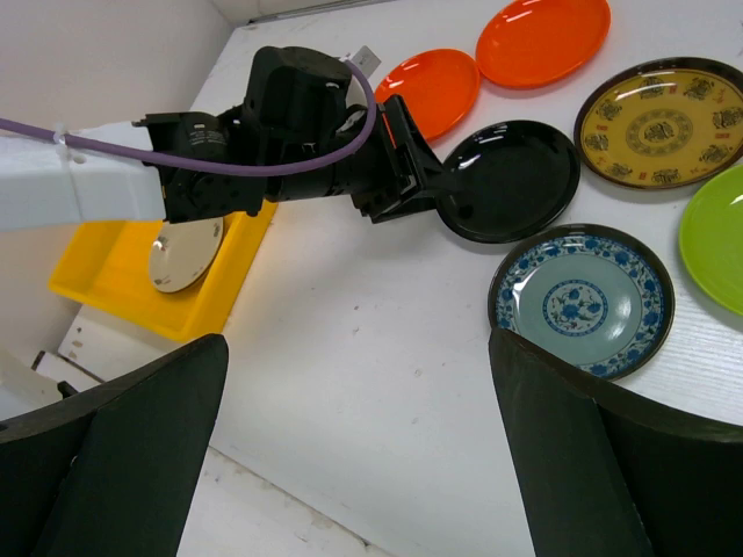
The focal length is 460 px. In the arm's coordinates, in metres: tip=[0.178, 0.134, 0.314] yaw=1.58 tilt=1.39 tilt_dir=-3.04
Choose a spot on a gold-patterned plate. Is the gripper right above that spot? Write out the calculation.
Gold-patterned plate: at (662, 127)
Going straight down, the gripper lands at: (525, 452)
Gap right in the image: about 0.177 m
Gap up in the image: about 0.278 m
Image right, in the arm's axes = (cos(yaw), sin(yaw)) = (cos(1.58), sin(1.58)) = (-0.009, 1.000)
Image up, in the arm's axes = (-sin(yaw), cos(yaw)) = (-1.000, -0.009)
Move = gap right * image right + gap up * image up = 0.177 * (-0.009, 1.000) + 0.278 * (-1.000, -0.009) = (-0.280, 0.174) m
Goal = tip + move = (0.178, 0.134) + (-0.280, 0.174) = (-0.102, 0.308) m
Distance to move = sqrt((-0.280)^2 + 0.174^2) = 0.330 m
Lined up (within 0.02 m)? 0.330 >= 0.02, so no
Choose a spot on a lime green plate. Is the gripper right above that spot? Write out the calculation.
Lime green plate: at (711, 237)
Going straight down, the gripper lands at: (525, 452)
Gap right in the image: about 0.177 m
Gap up in the image: about 0.154 m
Image right, in the arm's axes = (cos(yaw), sin(yaw)) = (cos(1.58), sin(1.58)) = (-0.009, 1.000)
Image up, in the arm's axes = (-sin(yaw), cos(yaw)) = (-1.000, -0.009)
Move = gap right * image right + gap up * image up = 0.177 * (-0.009, 1.000) + 0.154 * (-1.000, -0.009) = (-0.156, 0.176) m
Goal = tip + move = (0.178, 0.134) + (-0.156, 0.176) = (0.022, 0.310) m
Distance to move = sqrt((-0.156)^2 + 0.176^2) = 0.235 m
Lined up (within 0.02 m)? 0.235 >= 0.02, so no
